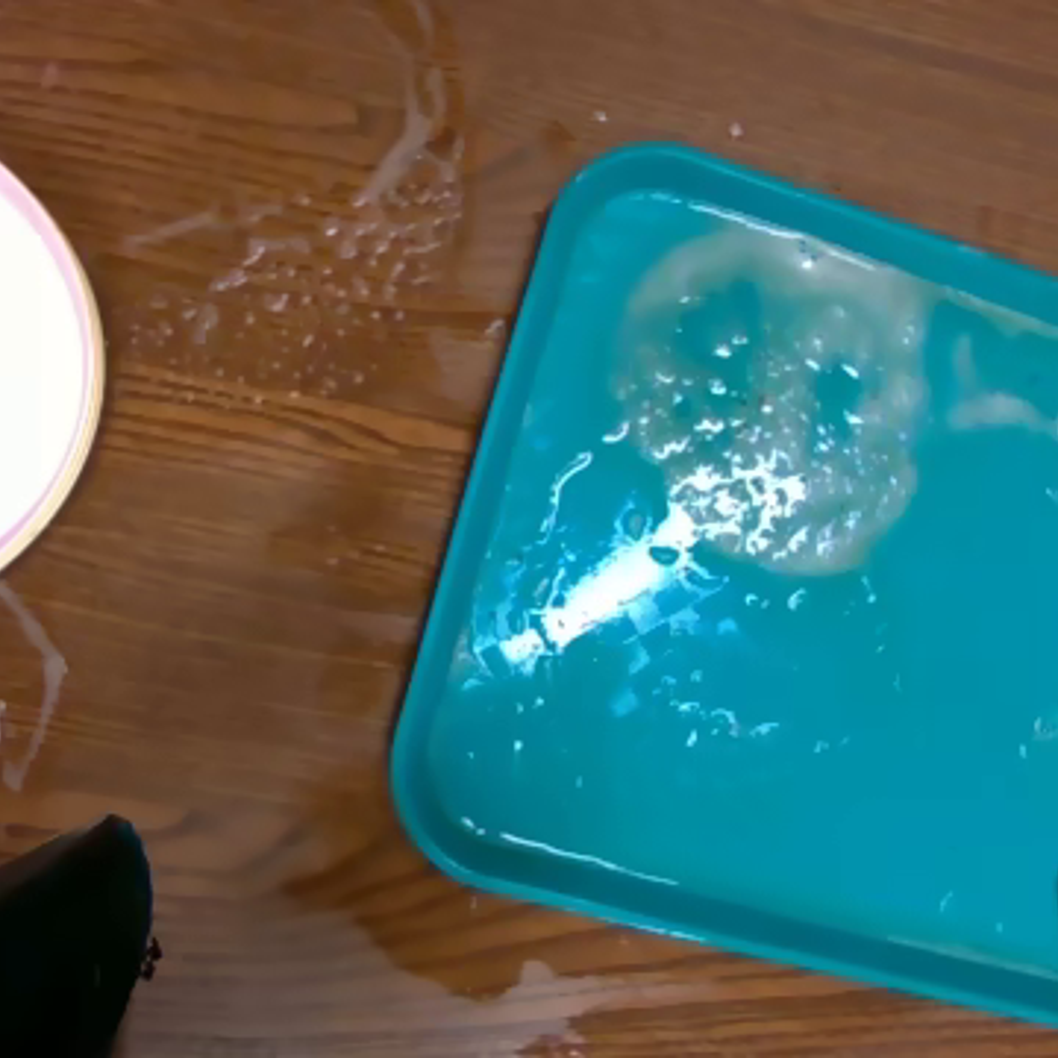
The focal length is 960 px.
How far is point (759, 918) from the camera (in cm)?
38.1
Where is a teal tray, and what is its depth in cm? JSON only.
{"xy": [921, 586], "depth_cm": 40.6}
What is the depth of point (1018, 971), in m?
0.397
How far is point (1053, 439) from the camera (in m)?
0.421
